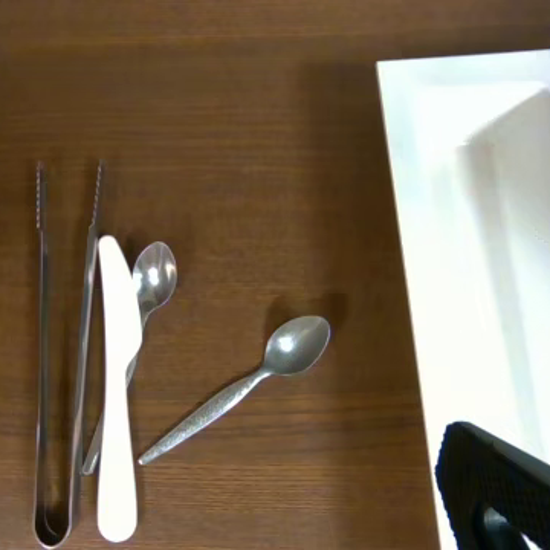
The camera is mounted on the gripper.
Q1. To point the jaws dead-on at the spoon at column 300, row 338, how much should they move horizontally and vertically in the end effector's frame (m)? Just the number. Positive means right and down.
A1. (0.052, 0.081)

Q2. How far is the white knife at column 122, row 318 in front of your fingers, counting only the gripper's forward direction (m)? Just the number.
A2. 0.187

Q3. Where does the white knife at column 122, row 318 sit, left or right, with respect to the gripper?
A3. left

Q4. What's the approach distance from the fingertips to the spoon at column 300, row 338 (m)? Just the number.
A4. 0.164

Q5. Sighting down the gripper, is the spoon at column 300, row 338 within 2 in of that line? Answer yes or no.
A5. No

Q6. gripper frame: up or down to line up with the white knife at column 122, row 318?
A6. down

